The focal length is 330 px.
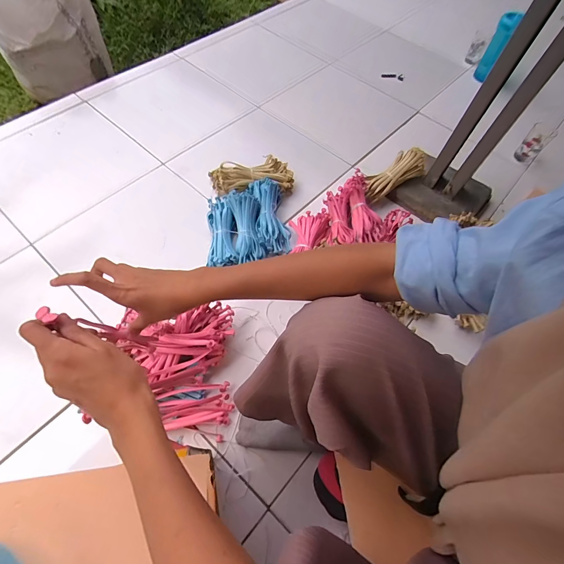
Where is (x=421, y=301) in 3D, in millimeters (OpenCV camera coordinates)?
(124, 18, 293)

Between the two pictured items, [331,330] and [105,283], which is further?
[105,283]

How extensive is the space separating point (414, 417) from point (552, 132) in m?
1.07

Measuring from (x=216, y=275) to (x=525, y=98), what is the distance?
705 millimetres

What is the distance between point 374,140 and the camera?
159.6 centimetres

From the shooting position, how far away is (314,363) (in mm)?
316

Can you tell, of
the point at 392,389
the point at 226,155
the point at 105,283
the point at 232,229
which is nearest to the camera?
the point at 392,389

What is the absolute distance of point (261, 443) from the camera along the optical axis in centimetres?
59.6

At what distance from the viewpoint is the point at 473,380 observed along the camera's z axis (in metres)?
0.27

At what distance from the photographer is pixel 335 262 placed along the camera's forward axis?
332mm

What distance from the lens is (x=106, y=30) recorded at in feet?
4.88

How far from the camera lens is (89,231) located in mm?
780

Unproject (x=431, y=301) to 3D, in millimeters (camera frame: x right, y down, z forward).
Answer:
(130, 17, 286)

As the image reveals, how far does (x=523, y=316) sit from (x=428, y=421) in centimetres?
16.2

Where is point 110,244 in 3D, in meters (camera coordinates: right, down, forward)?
(-0.419, -0.092, 0.803)

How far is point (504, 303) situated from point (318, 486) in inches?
17.75

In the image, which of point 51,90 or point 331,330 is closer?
point 331,330

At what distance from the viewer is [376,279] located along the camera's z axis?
0.33 m

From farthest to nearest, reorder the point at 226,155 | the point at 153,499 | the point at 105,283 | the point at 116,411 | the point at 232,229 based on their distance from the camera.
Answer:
the point at 226,155, the point at 232,229, the point at 105,283, the point at 116,411, the point at 153,499

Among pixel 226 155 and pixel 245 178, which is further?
pixel 226 155

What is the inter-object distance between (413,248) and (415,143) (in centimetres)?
93.7

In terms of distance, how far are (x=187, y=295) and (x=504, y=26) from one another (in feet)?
4.46

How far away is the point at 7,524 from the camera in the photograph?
34.1cm
